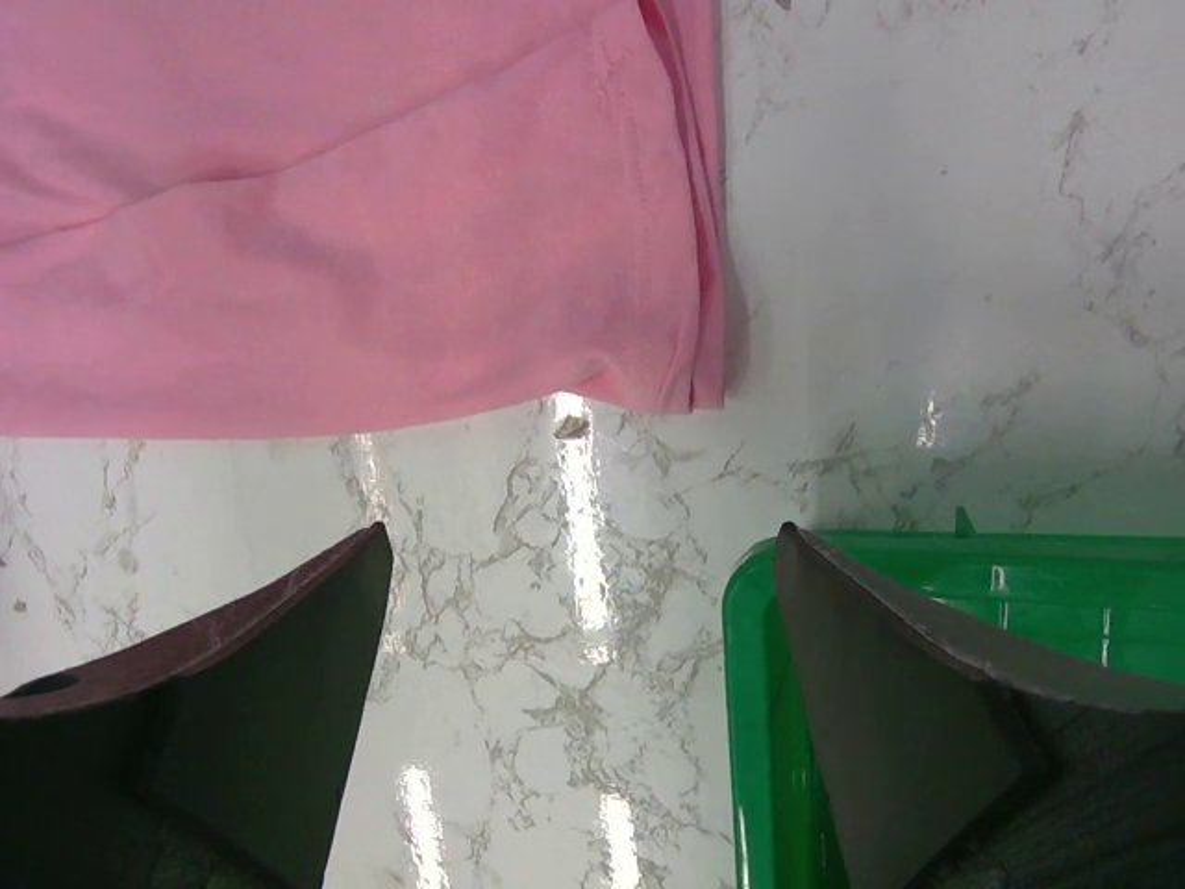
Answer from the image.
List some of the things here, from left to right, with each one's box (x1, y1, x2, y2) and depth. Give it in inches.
- pink cloth: [0, 0, 722, 437]; 11.3 in
- green plastic bin: [724, 522, 1185, 889]; 6.3 in

